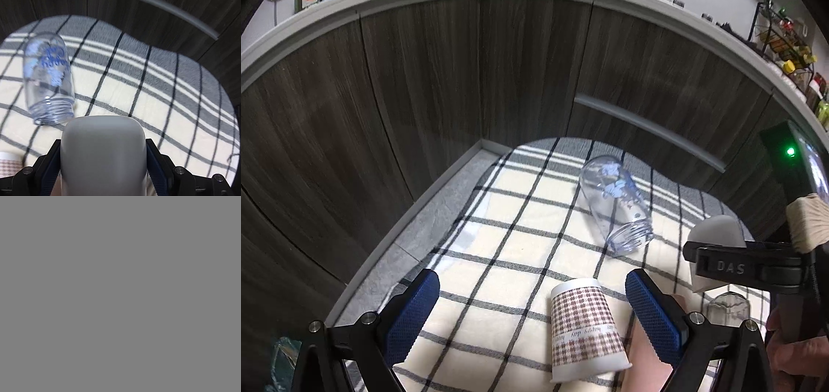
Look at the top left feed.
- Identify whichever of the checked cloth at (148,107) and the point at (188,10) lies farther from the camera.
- the point at (188,10)
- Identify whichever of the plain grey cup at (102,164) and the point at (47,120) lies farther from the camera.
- the point at (47,120)
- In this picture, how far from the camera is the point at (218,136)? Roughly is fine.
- roughly 24 cm
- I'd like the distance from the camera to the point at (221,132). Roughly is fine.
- roughly 24 cm
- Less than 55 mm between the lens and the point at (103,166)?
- no
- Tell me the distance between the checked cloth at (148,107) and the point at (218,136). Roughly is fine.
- roughly 17 cm
